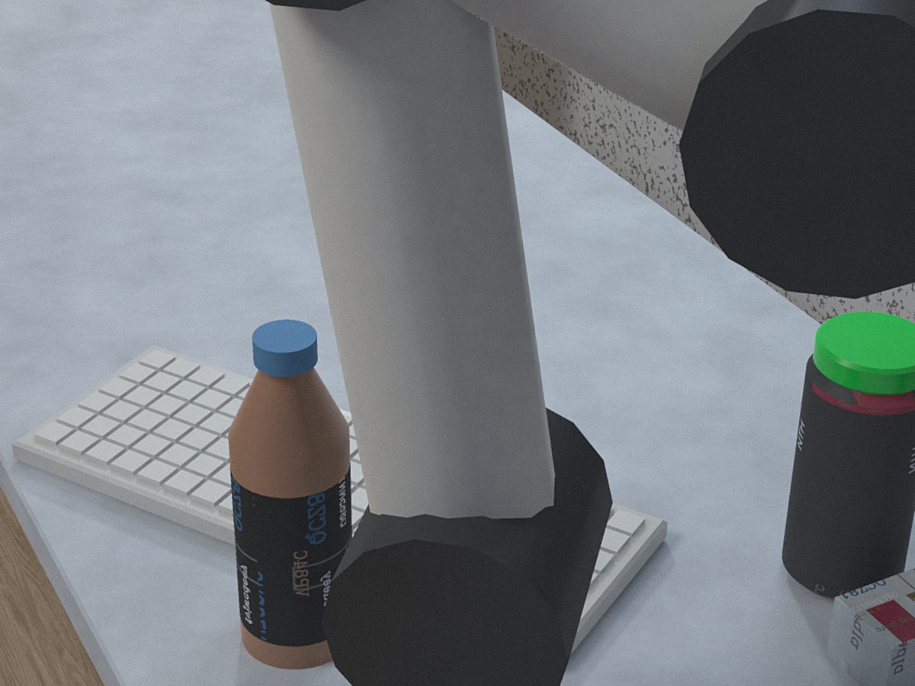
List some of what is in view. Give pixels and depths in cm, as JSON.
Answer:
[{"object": "bottle", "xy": [288, 498], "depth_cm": 84.7}]

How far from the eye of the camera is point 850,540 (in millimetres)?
924

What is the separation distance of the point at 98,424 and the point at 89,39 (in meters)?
0.658

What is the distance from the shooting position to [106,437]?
105.1 cm

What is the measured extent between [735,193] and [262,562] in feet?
1.256

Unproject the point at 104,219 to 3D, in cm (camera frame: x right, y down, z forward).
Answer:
(-25.8, -9.0, 131.8)

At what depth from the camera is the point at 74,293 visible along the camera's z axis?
1.224 meters

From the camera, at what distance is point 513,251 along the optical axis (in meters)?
0.656

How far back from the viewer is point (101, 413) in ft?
3.517

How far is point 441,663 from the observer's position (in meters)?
0.702

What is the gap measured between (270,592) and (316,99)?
337mm

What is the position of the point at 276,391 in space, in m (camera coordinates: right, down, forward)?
(-0.084, 0.022, 0.834)

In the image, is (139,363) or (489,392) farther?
(139,363)

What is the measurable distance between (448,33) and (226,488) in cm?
46.0

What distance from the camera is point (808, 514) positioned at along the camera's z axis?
932 mm

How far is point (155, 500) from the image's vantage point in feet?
3.287

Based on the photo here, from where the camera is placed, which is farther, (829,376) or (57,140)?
(57,140)
